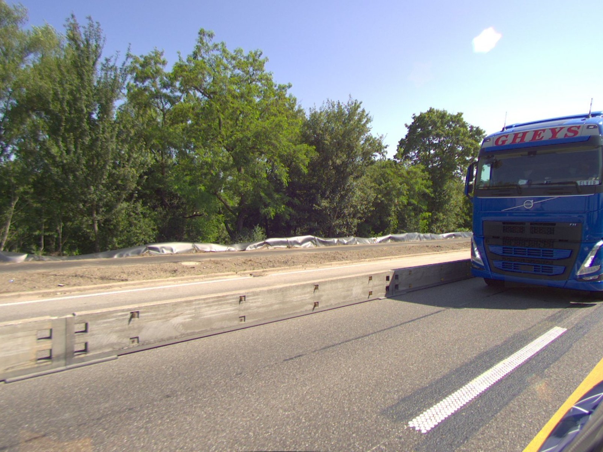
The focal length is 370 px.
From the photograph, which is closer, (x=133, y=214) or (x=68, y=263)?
(x=68, y=263)

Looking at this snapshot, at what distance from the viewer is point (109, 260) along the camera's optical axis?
440 inches

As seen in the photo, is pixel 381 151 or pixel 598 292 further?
pixel 381 151

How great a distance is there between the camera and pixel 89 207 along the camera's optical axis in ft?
48.4

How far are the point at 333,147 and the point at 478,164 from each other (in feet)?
38.1

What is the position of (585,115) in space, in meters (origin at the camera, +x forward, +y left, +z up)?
(8.19, -5.99, 2.25)

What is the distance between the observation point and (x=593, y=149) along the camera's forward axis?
772 cm

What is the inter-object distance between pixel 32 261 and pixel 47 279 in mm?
3548

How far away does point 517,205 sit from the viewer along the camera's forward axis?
808 centimetres

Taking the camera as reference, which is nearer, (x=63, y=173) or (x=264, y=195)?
(x=63, y=173)

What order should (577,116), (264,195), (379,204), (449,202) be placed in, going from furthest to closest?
(449,202)
(379,204)
(264,195)
(577,116)

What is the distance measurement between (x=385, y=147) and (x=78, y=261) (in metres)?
19.3

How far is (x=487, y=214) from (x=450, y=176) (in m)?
25.5

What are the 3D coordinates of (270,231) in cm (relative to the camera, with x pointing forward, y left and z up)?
(2303, 194, -32)

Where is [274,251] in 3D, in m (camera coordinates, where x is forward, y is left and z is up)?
(14.85, 1.08, -0.98)

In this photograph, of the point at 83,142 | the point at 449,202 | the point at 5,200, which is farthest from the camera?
the point at 449,202

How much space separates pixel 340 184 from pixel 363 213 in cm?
306

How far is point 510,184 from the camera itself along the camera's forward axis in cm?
820

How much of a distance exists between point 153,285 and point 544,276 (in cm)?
832

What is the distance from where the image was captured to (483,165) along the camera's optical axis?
8803 millimetres

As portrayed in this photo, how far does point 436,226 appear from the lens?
33.0 meters

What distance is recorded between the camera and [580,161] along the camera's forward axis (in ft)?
28.1

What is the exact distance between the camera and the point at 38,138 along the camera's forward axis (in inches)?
542
